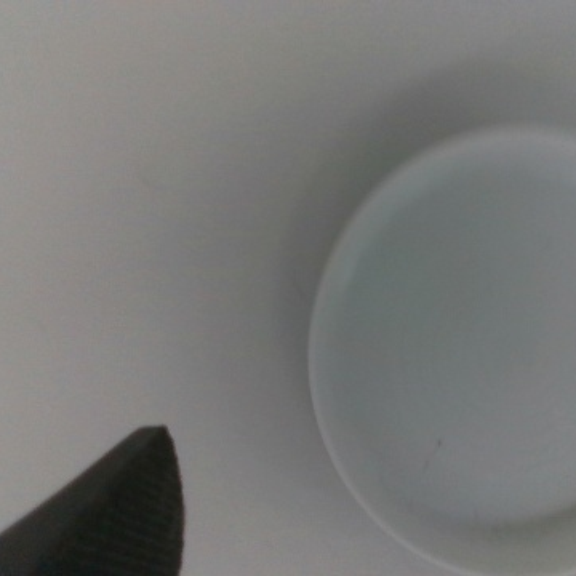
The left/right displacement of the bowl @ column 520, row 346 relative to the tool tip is 6.0 centimeters to the right.
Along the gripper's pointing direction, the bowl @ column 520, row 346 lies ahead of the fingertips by 19.9 centimeters.
